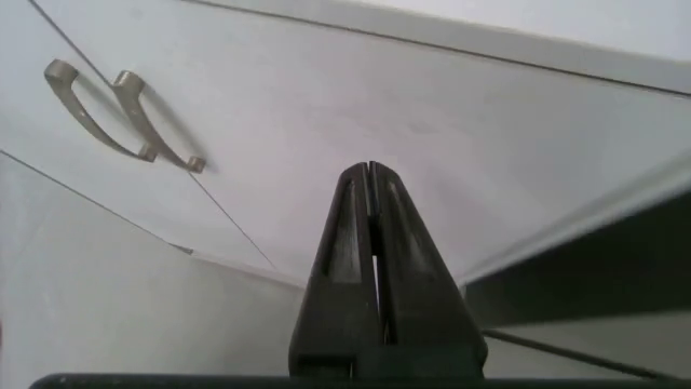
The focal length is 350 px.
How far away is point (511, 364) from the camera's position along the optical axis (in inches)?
32.61

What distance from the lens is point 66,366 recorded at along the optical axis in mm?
876

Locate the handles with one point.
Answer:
(131, 109)
